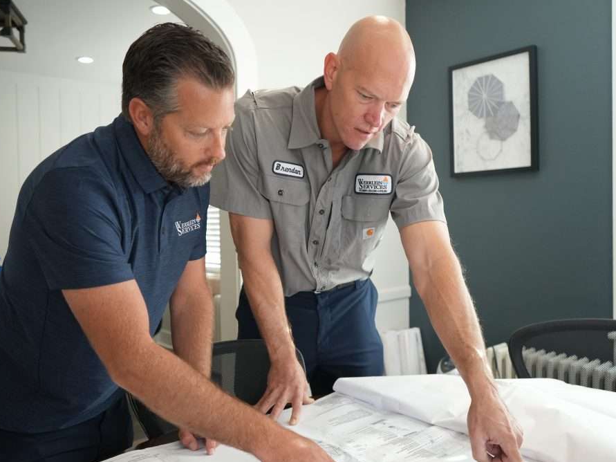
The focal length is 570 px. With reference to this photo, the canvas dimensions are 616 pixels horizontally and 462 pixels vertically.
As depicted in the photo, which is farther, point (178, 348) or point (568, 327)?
point (568, 327)

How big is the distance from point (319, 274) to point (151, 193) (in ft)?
2.32

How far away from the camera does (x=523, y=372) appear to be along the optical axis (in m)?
1.66

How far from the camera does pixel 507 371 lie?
284 cm

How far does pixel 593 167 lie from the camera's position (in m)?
2.59

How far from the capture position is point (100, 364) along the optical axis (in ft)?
3.72

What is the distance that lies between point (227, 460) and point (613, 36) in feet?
7.83

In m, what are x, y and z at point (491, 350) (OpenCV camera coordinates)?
(0.91, 0.60, 2.86)

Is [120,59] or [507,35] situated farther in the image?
[120,59]

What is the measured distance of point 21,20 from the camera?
3719mm

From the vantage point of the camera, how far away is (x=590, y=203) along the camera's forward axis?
2.61 m

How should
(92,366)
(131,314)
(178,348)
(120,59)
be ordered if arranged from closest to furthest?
1. (131,314)
2. (92,366)
3. (178,348)
4. (120,59)

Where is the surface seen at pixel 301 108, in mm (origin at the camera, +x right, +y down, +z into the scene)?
(-20, -350, 1630)

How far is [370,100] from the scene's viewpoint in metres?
1.44

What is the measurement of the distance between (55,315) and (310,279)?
80cm

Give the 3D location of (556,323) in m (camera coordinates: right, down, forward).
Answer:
(0.73, 0.27, 1.69)

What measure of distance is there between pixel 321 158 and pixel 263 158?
0.17m

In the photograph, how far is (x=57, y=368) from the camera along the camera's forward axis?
43.5 inches

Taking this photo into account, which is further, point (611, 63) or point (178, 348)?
point (611, 63)

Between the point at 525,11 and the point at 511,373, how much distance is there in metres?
1.78

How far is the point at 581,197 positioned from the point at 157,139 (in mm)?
2197

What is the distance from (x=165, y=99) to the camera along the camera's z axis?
3.37 feet

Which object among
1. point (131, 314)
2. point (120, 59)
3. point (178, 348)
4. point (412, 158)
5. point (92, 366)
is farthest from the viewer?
point (120, 59)
